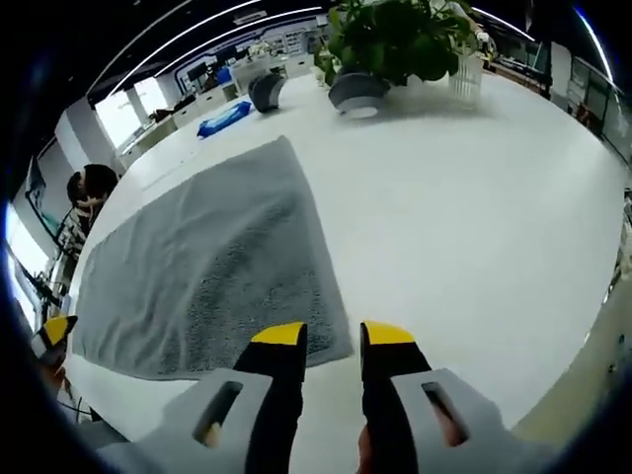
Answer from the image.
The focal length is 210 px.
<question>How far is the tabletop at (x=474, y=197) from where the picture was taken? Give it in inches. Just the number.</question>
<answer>7.1</answer>
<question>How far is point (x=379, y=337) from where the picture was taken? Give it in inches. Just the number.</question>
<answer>3.5</answer>
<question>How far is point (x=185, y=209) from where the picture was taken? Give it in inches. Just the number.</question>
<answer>10.5</answer>
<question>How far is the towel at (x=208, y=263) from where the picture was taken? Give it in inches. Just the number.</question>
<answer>7.6</answer>
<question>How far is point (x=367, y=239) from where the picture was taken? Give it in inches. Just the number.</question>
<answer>6.9</answer>
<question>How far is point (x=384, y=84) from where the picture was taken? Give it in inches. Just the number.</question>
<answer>11.6</answer>
